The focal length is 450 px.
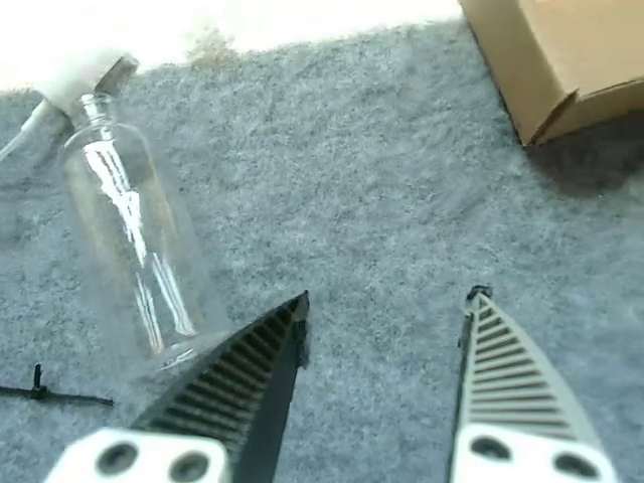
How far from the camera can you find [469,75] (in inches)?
7.44

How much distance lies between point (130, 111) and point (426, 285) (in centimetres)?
15.3

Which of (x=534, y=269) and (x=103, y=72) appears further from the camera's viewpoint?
(x=103, y=72)

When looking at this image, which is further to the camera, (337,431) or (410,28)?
(410,28)

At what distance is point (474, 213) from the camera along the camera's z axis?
0.586 feet

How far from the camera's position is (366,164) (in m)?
0.188

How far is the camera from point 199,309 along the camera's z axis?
0.615 ft

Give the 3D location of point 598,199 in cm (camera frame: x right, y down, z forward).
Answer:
(10.5, -1.6, 17.3)

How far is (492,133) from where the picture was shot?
18.3cm

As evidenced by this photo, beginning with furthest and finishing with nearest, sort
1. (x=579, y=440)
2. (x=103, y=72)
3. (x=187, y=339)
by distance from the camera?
(x=103, y=72)
(x=187, y=339)
(x=579, y=440)

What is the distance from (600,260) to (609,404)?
51 millimetres

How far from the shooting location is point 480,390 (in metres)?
0.091

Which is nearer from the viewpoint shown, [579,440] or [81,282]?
[579,440]

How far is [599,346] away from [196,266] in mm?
157

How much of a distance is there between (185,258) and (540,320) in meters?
0.142

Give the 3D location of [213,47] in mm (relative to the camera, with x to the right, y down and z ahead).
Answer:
(-50, -89, 209)

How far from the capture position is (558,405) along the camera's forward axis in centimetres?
8.5

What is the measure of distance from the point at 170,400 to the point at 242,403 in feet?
0.046

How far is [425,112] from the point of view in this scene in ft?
0.620

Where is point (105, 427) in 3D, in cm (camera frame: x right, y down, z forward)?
(-8.8, 7.5, 18.5)

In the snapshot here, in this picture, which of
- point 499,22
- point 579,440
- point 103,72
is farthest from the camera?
point 103,72

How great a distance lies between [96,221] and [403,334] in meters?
0.128

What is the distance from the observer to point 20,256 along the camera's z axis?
20.5 centimetres
